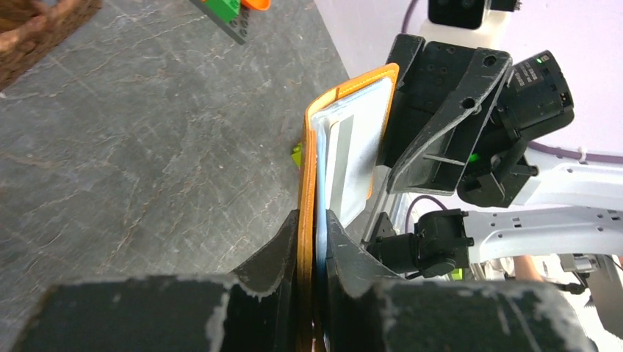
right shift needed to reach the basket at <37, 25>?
no
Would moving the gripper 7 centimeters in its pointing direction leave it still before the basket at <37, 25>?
no
